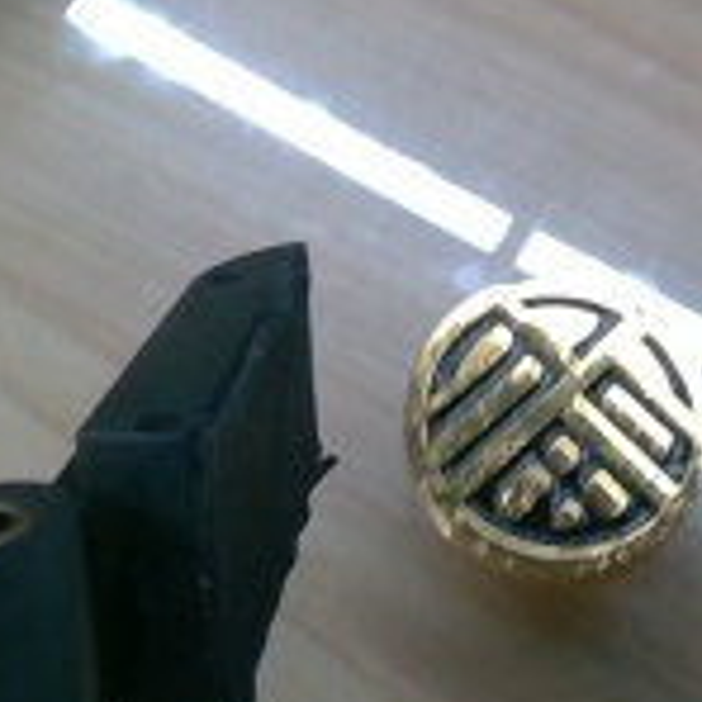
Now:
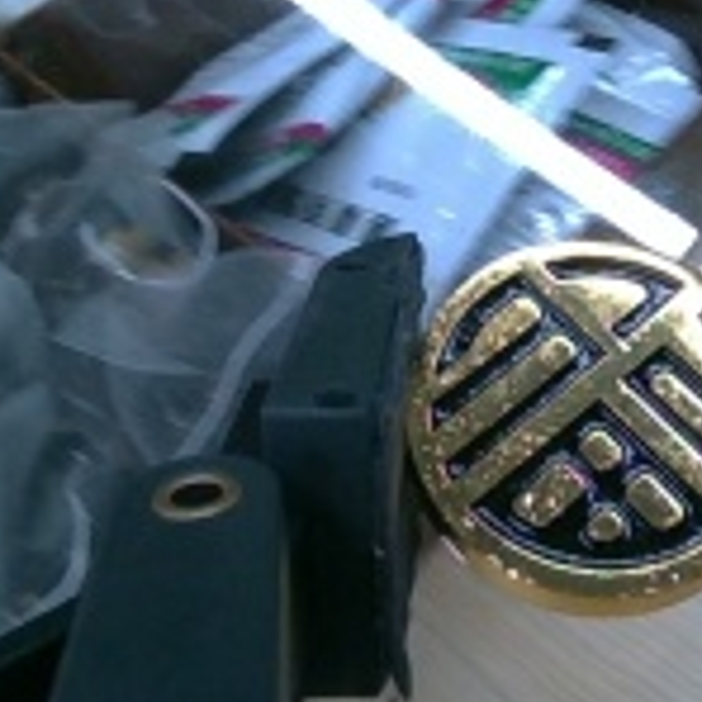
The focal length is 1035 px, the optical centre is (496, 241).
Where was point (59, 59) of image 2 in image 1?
out of view
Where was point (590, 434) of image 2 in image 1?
moved
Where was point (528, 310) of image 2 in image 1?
moved
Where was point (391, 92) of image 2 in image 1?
out of view
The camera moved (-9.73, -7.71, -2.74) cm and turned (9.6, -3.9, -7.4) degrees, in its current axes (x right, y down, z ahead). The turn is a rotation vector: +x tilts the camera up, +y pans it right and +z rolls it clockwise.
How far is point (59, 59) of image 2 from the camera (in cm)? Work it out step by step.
Same point in image 1: out of view, so can't triangulate
Estimated depth ≈ 22.1 cm
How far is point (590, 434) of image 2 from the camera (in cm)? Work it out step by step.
Same point in image 1: it moved, so can't triangulate
Estimated depth ≈ 8.4 cm
